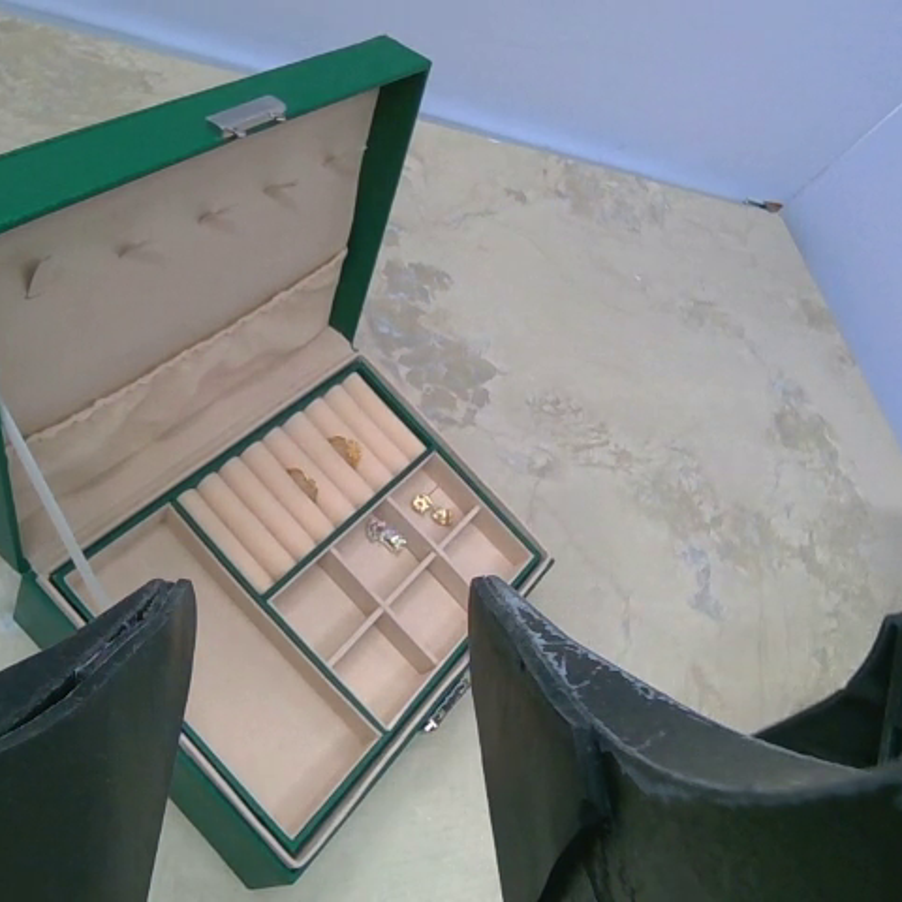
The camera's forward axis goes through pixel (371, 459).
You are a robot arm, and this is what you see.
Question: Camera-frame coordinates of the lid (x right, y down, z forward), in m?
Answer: (-0.092, -0.077, 0.284)

